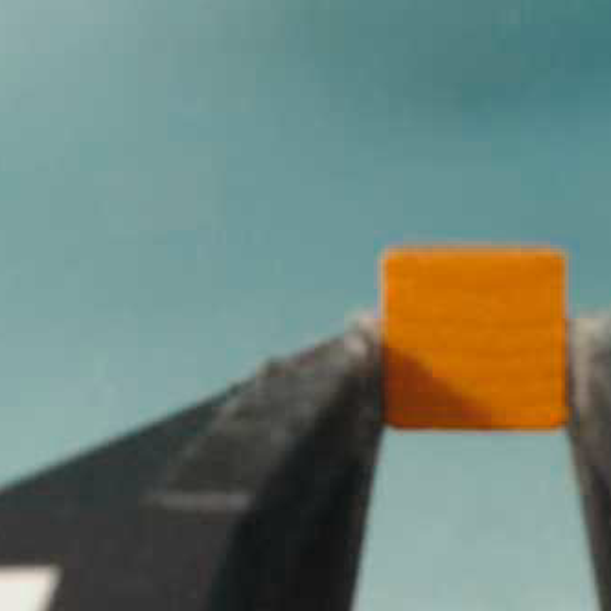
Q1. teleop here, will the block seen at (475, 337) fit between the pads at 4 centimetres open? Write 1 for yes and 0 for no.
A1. 1

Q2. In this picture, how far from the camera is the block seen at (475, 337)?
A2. I'd say 15.2 centimetres.

